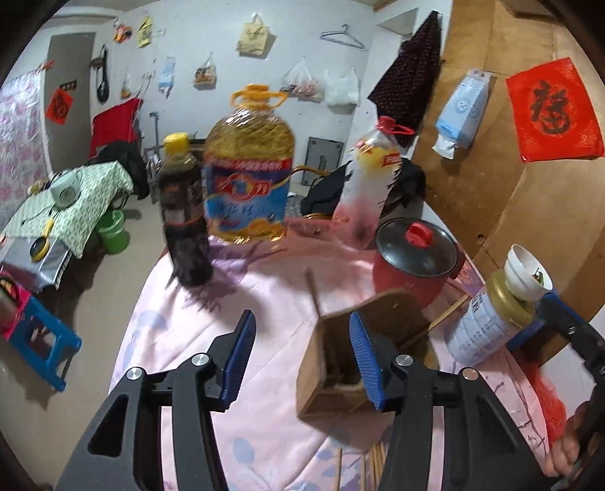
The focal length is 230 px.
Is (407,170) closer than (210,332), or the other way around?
(210,332)

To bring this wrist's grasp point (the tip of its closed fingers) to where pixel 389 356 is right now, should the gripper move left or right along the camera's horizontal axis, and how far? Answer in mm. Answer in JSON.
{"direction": "right", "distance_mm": 34}

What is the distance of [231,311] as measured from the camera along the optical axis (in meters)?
0.379

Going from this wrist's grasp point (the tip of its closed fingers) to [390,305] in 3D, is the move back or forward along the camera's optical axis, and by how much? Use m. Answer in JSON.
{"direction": "forward", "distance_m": 0.086}

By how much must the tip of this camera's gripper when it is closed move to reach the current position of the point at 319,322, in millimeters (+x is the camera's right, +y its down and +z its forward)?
(16, 29, 90)

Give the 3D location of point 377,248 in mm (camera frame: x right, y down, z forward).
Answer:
(130, -15, 397)

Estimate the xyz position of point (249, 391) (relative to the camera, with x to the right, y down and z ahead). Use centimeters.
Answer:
(-7.7, 19.1, 28.4)

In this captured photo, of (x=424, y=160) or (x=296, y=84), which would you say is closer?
(x=424, y=160)

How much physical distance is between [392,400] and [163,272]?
0.458 m

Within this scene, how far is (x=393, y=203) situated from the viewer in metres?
0.887

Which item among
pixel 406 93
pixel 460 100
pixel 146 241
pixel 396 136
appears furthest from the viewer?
pixel 146 241

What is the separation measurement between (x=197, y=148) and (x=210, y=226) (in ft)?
6.696

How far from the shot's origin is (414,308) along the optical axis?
0.223 metres

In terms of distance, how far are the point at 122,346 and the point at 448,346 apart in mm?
614

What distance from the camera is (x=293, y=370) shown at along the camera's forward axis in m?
0.323

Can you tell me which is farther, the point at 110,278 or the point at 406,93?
the point at 110,278

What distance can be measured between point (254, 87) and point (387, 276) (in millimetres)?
399

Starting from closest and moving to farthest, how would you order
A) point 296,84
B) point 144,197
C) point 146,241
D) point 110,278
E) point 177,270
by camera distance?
point 177,270
point 110,278
point 146,241
point 296,84
point 144,197

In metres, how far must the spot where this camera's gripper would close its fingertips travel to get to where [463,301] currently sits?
0.199

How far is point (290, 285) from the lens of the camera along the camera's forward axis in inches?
17.29

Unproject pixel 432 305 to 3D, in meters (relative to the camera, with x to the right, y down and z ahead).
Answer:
(0.281, 0.106, 0.446)

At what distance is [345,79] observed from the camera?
1.694m

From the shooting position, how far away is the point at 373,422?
0.887 ft

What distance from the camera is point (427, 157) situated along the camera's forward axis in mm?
915

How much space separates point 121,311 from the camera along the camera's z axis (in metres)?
1.017

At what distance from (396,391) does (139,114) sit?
9.530 ft

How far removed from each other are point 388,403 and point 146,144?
2905 millimetres
